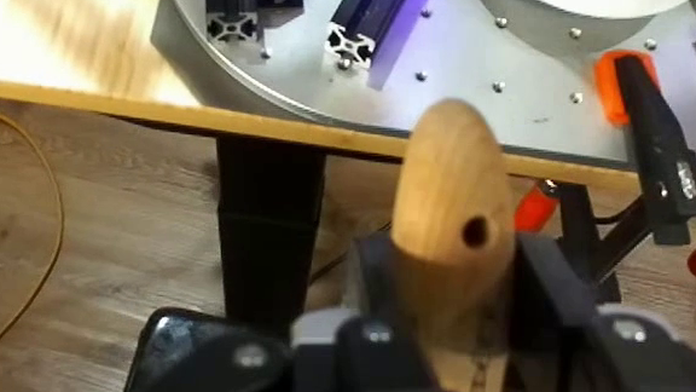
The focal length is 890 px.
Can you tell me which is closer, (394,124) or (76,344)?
(394,124)

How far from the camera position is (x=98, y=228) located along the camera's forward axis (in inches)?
53.73

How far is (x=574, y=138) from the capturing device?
45.1 cm

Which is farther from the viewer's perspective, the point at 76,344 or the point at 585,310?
the point at 76,344

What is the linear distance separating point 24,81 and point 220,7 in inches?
4.22

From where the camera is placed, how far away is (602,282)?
496 mm

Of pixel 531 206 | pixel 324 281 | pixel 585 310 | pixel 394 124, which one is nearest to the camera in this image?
pixel 585 310

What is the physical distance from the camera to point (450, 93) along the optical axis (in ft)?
1.488

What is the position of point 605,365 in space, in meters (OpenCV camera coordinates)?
(0.034, 0.023, 0.120)

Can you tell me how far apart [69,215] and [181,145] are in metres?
0.215

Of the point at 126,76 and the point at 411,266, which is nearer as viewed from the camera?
the point at 411,266

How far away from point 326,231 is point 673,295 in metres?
0.559

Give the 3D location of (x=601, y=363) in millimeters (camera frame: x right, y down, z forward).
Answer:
(34, 23, 121)

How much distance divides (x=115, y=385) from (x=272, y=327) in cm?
45.9

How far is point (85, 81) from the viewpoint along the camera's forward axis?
17.50 inches

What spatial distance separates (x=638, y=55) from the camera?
1.533 ft

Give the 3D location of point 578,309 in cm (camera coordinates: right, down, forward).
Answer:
(3.5, 1.7, 13.8)

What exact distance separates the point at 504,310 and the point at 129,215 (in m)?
1.273

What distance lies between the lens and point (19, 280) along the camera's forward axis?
4.301ft

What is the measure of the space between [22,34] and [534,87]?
0.266 m

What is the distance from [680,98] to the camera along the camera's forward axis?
1.541ft

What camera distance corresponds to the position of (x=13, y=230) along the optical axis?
52.95 inches

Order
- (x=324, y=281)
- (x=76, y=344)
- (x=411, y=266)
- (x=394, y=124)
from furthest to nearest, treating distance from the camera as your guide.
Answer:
(x=324, y=281)
(x=76, y=344)
(x=394, y=124)
(x=411, y=266)
